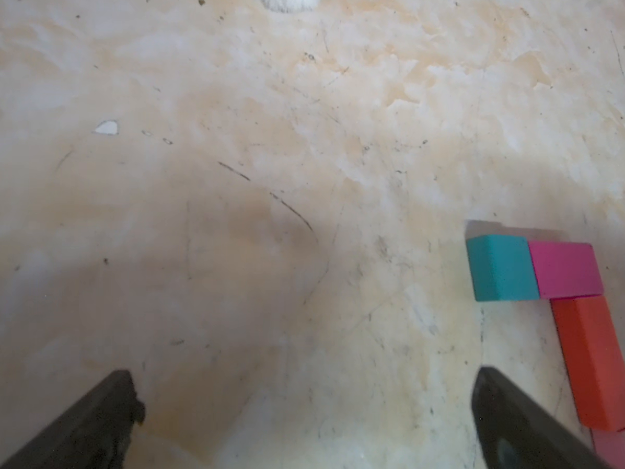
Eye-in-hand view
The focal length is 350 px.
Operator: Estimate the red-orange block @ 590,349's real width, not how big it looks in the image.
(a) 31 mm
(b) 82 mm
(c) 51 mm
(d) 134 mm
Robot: a
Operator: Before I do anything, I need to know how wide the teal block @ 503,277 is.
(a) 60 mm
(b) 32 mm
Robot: b
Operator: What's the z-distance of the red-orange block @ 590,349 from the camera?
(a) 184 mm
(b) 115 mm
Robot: a
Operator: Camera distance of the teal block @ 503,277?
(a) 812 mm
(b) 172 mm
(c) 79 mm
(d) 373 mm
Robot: b
